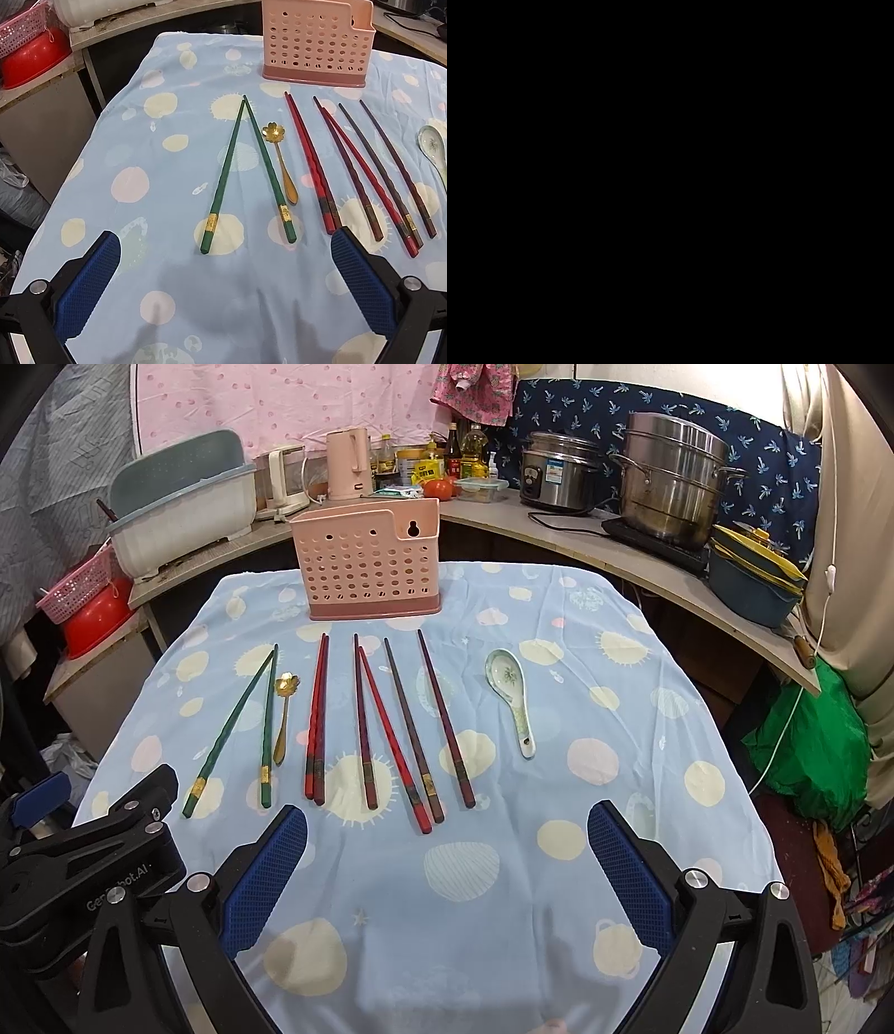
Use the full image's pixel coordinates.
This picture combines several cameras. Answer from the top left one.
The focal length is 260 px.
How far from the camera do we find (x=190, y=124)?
1.118 ft

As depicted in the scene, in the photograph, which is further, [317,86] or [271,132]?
[317,86]

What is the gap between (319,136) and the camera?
0.31 meters

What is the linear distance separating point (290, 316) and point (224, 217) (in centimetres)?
11.2

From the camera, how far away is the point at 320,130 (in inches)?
12.60

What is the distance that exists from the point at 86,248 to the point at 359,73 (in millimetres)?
461

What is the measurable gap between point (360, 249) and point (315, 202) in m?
0.17

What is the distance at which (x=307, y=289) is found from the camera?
19.9 cm

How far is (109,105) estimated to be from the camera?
39.7cm

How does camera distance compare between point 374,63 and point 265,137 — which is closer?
point 265,137

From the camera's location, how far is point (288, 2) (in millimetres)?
300

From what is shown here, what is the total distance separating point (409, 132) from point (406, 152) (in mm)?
46

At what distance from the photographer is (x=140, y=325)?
0.18 meters

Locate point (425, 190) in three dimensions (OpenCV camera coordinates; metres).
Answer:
(0.240, 0.017, 0.243)

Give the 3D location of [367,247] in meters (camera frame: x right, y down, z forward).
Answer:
(0.135, 0.065, 0.216)

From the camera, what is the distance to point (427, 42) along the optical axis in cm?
50.9

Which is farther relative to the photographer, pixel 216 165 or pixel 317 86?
pixel 317 86
